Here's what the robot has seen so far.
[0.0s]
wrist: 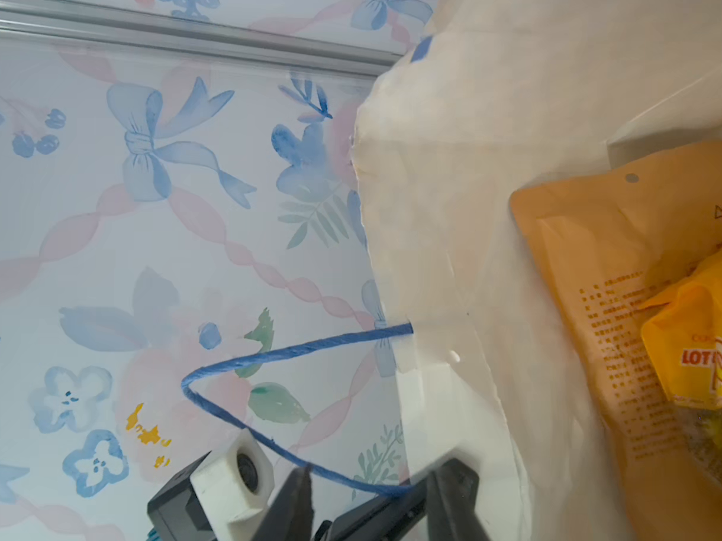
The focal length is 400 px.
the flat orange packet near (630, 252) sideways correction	right by 13.9 cm
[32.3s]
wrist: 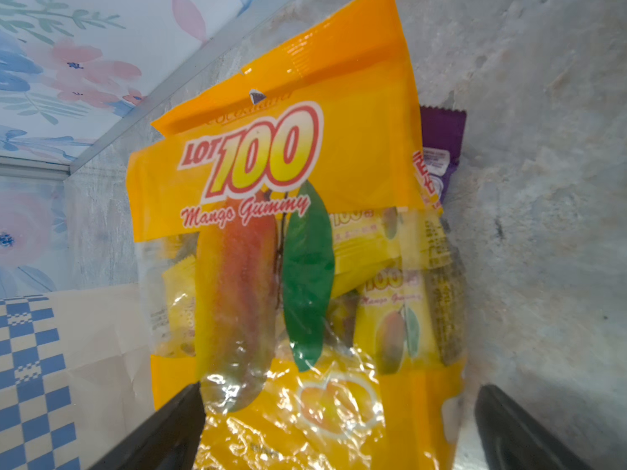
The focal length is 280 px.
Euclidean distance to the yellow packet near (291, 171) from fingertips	7.5 cm
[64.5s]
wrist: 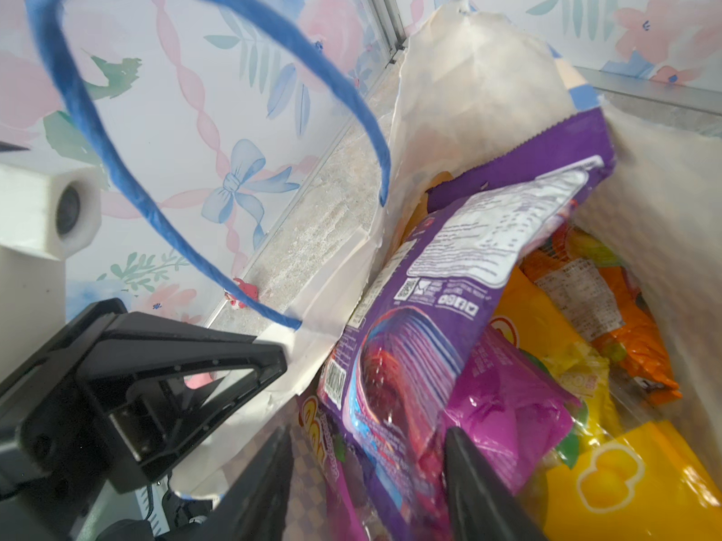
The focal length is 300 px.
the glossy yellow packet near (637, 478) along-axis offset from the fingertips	3.0 cm
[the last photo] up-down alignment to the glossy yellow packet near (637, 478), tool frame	down by 6.9 cm
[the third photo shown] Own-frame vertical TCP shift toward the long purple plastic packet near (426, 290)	up
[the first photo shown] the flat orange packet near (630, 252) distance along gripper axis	12.4 cm
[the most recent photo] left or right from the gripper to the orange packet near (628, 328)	right
